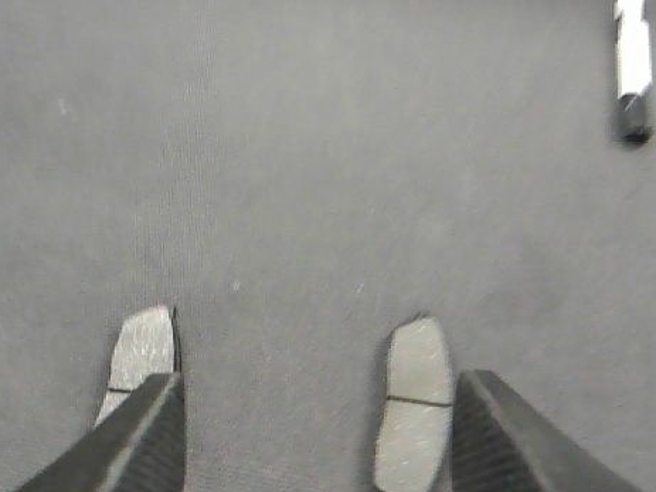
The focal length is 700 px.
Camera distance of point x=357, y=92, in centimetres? Somewhere near 48.5 centimetres.
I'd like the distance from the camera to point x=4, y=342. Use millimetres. I'd estimate 382 millimetres.
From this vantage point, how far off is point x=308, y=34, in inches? About 20.2 inches from the camera.
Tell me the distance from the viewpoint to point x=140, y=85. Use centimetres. I'd estimate 48.1 centimetres.
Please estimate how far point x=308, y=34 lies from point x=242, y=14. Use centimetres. ~5.2 centimetres
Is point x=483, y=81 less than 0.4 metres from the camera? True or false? False
